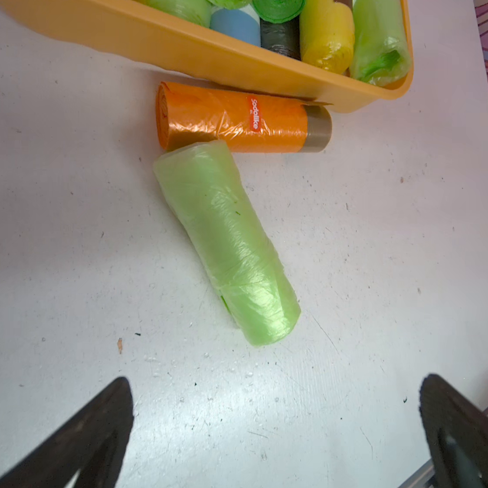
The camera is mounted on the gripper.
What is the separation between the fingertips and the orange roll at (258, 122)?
About 0.186 meters.
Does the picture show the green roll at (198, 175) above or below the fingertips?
Above.
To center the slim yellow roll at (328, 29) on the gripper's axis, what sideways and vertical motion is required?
Right 0.042 meters, then up 0.116 meters.
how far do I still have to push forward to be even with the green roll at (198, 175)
About 0.120 meters.
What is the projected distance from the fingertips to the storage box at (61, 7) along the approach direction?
About 0.128 meters.
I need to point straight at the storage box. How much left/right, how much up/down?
Left 0.114 meters, then up 0.118 meters.
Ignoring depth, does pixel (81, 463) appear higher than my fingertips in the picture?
No.
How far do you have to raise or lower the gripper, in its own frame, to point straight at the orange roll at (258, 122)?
Up 0.055 meters.
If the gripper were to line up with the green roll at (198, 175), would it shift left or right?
Left.
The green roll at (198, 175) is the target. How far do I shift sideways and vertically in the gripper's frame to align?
Left 0.048 meters, then up 0.033 meters.
